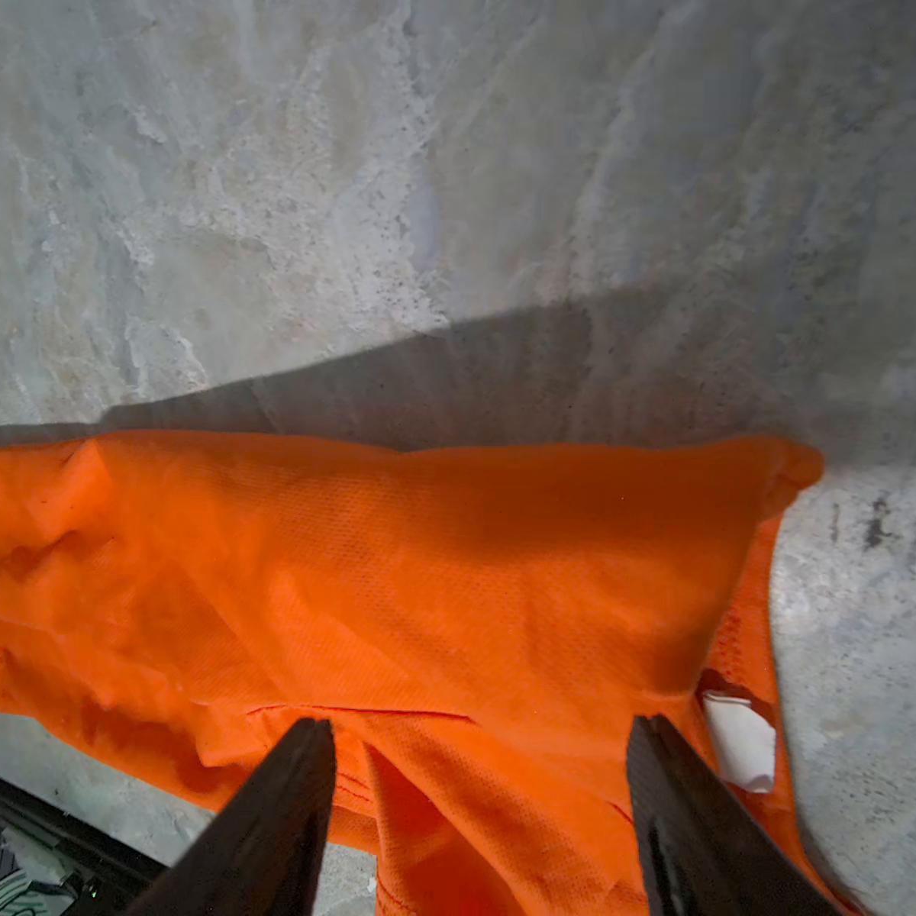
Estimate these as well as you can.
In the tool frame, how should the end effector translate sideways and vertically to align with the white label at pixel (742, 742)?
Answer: 72 mm to the right, then 38 mm down
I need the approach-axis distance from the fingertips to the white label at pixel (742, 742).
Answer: 29 mm
